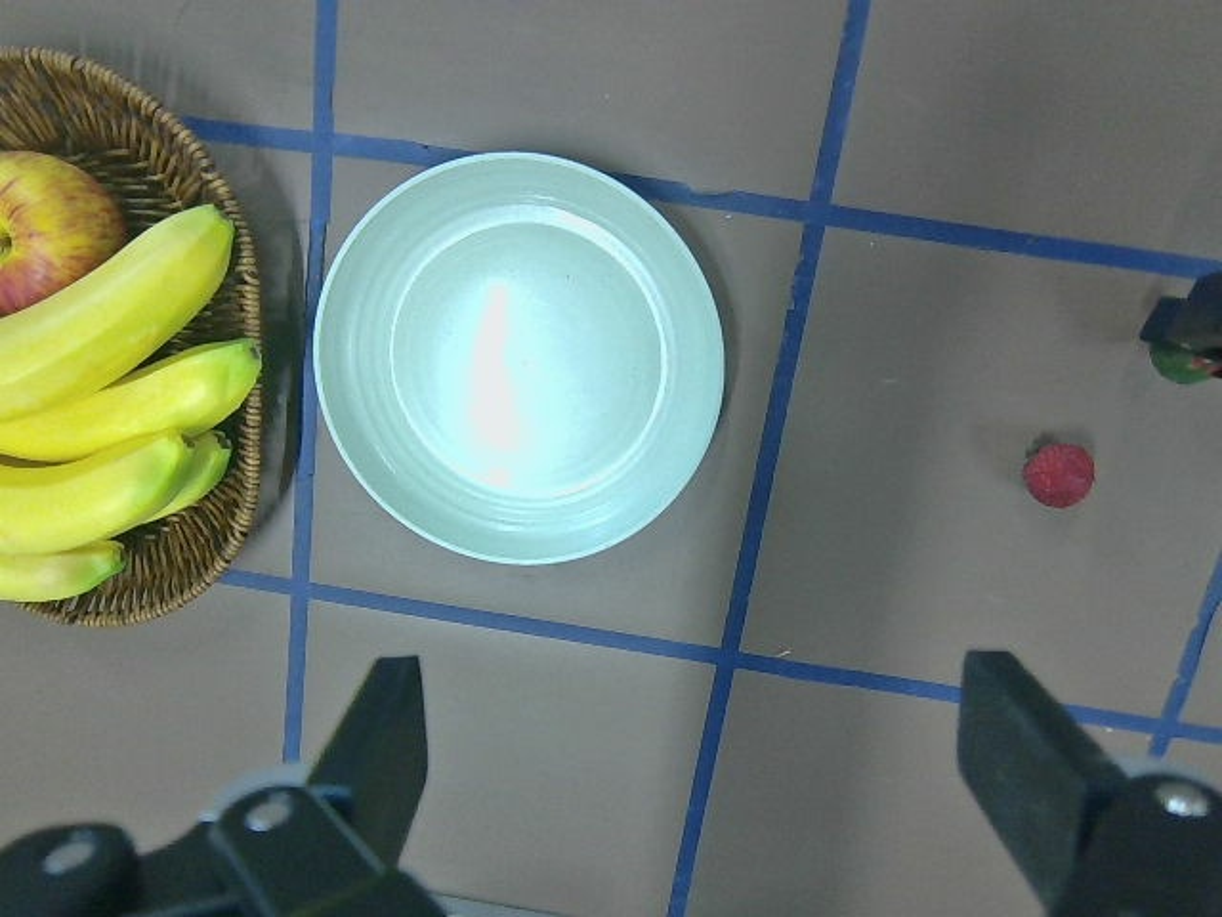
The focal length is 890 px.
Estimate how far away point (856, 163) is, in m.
0.413
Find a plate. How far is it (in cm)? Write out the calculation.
Location: (520, 358)
Opposite edges: (518, 153), (518, 562)
Span in pixels = 562 - 153 = 409 px
Actual span ≈ 19.6 cm
Depth = focal length * actual span / span in pixels = 890 * 19.6 / 409 = 42.7 cm
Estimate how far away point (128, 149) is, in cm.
42.3
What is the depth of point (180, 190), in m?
0.421
